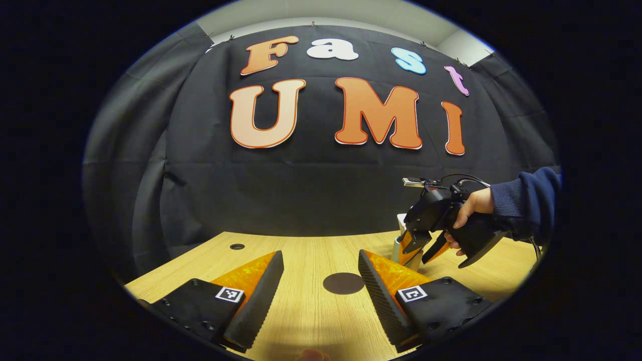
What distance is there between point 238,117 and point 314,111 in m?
0.322

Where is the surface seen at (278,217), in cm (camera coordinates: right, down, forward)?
(-17.5, 16.9, 63.1)

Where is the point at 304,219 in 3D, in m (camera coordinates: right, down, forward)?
(-0.068, 0.175, 0.639)

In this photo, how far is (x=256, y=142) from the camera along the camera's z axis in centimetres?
56.3

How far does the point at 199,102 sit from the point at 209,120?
144mm

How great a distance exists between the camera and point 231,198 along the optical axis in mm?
599

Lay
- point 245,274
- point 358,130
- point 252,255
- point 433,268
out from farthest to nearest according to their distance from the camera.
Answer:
point 358,130 → point 252,255 → point 433,268 → point 245,274

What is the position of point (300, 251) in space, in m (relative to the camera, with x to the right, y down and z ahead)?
(-0.072, 0.282, 0.517)

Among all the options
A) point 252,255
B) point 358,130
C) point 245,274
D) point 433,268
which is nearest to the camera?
point 245,274

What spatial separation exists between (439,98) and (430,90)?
0.242 feet

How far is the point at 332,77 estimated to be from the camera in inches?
20.80

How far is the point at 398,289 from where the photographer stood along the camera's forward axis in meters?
0.070

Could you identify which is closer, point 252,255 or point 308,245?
point 252,255

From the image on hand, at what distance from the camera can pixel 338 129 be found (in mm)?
566

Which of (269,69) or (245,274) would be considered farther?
(269,69)

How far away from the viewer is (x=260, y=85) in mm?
536

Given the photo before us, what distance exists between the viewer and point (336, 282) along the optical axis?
0.334m

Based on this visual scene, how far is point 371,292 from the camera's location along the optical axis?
0.301 ft

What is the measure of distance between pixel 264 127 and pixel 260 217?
0.424m

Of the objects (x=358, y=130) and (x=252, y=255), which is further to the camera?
(x=358, y=130)

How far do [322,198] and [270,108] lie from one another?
46.8 cm

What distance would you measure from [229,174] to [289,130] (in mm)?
315

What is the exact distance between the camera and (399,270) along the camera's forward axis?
96 mm
